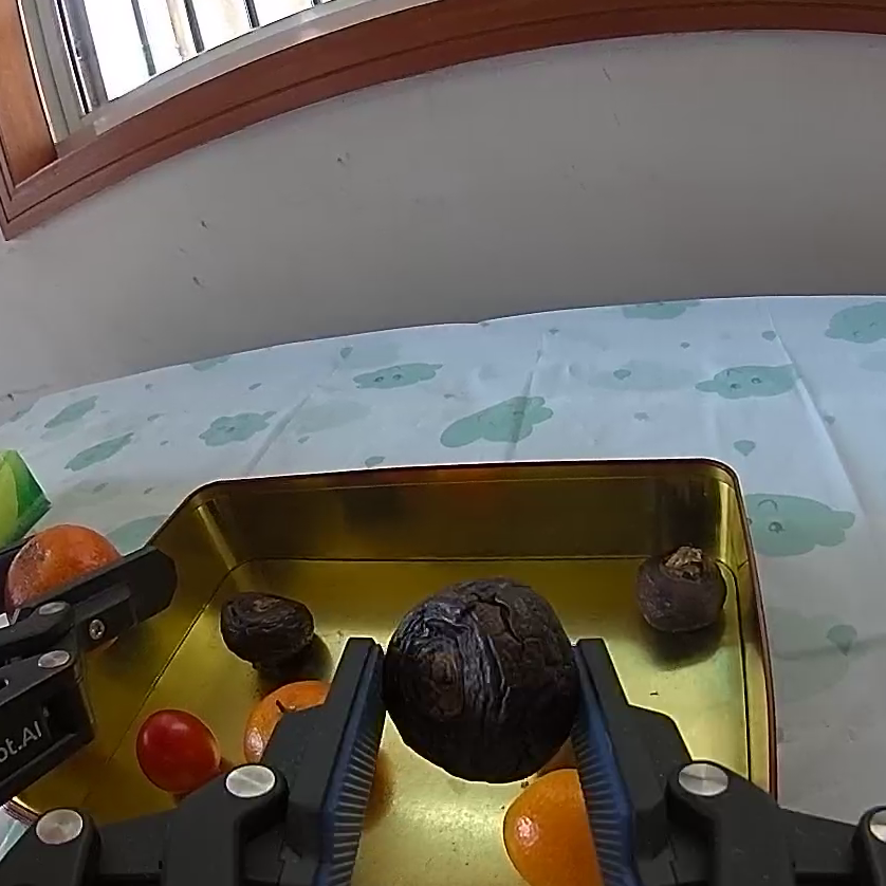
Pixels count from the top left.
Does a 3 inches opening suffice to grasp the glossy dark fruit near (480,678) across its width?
Yep
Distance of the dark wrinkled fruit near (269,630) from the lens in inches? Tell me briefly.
Looks like 9.4 inches.
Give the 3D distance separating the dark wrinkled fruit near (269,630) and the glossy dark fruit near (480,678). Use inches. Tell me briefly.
That's roughly 6.3 inches.
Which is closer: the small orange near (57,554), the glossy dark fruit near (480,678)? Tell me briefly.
Should be the glossy dark fruit.
